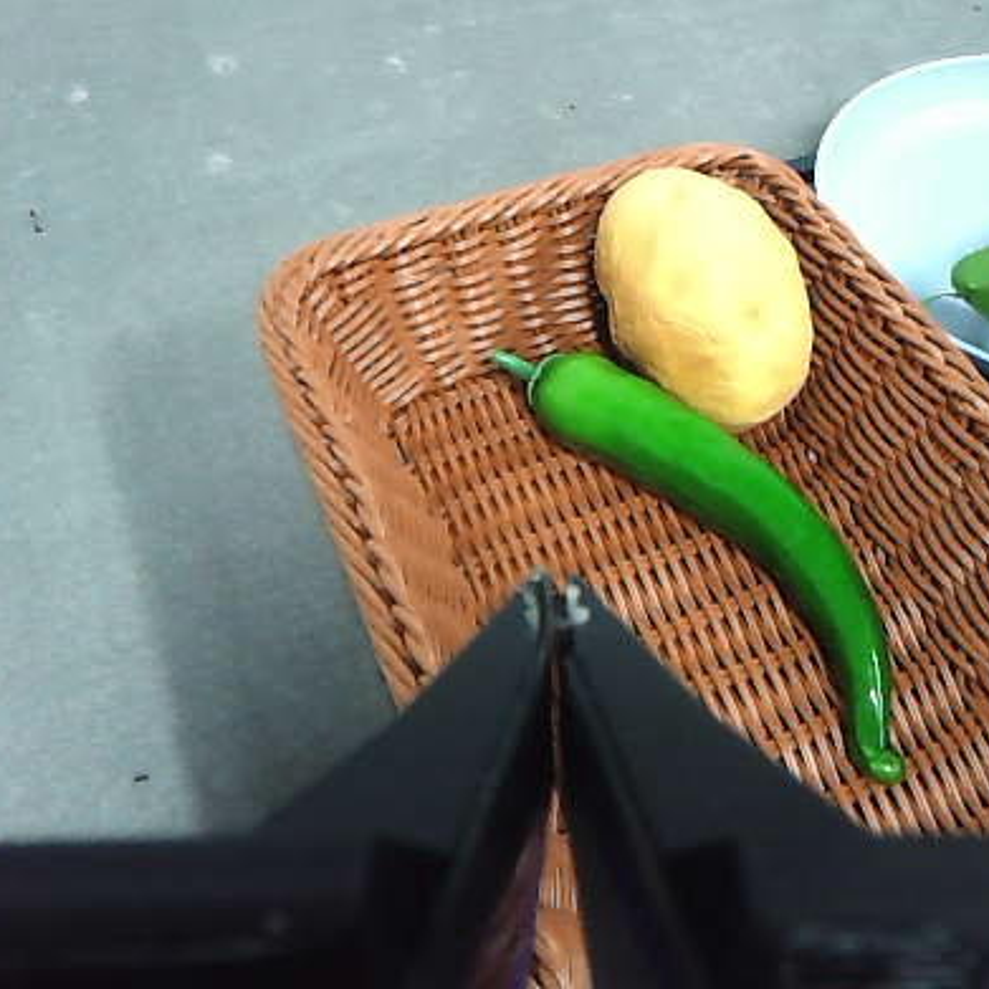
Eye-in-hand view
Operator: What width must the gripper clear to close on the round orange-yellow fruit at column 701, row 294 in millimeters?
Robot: 84 millimetres.
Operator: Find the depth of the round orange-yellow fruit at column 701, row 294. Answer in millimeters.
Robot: 360 millimetres.
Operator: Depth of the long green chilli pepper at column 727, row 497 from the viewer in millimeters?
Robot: 351 millimetres.
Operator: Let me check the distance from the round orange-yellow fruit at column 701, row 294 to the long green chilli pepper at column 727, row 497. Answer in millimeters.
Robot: 64 millimetres.
